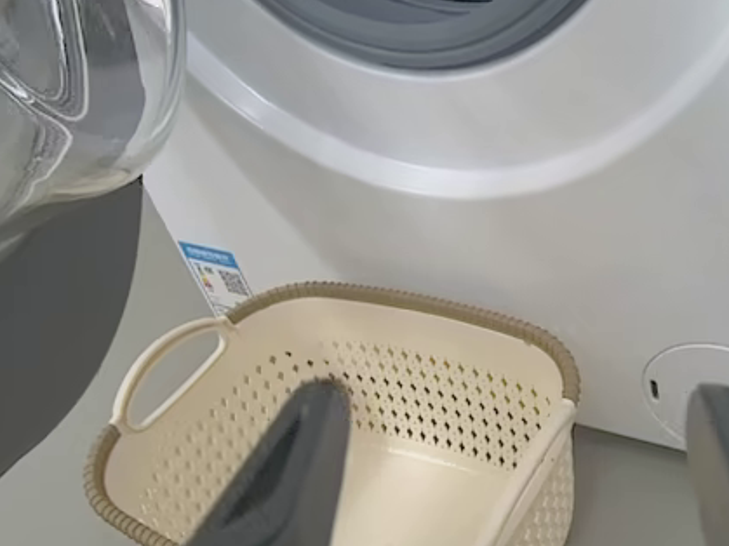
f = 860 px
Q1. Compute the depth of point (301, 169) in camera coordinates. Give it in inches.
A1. around 22.7 inches

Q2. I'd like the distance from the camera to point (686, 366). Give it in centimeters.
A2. around 47.5 centimeters

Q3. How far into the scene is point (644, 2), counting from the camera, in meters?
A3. around 0.380 meters

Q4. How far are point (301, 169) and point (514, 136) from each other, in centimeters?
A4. around 16.1 centimeters

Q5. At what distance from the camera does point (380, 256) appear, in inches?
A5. around 23.1 inches

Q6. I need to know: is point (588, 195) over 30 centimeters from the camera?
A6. yes

